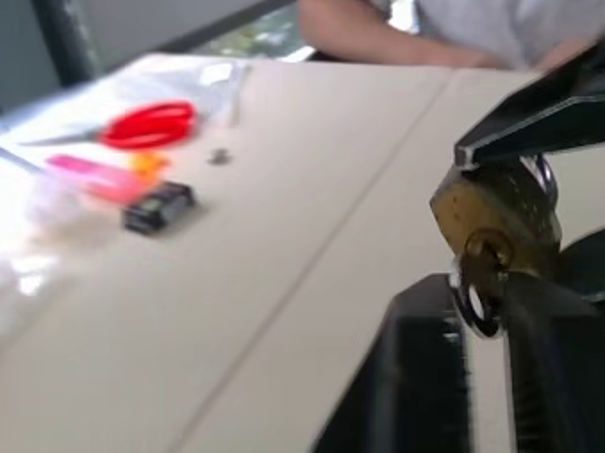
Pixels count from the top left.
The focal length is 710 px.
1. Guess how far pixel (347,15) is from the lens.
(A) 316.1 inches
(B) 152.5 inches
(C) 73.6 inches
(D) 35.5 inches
D
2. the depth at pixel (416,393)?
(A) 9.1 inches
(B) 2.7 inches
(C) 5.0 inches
B
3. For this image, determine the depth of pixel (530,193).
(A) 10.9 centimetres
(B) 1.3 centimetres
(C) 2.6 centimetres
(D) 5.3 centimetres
A
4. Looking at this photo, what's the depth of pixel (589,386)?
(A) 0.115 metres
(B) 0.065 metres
B
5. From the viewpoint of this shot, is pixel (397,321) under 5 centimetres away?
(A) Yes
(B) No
B
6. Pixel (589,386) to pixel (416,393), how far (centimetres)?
1.7 centimetres
